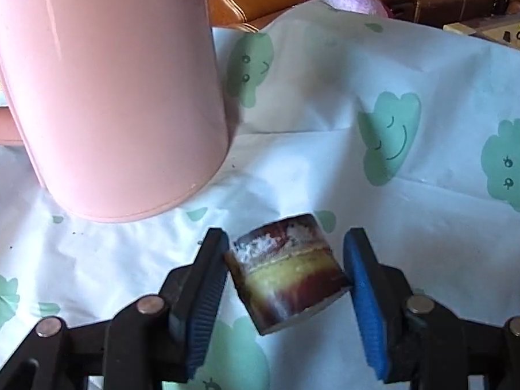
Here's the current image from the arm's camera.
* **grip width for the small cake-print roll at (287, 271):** 3.1 centimeters.
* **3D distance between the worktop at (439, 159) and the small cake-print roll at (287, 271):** 15.9 centimeters.
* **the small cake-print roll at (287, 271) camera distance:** 9.4 centimeters.
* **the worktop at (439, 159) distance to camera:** 21.4 centimeters.
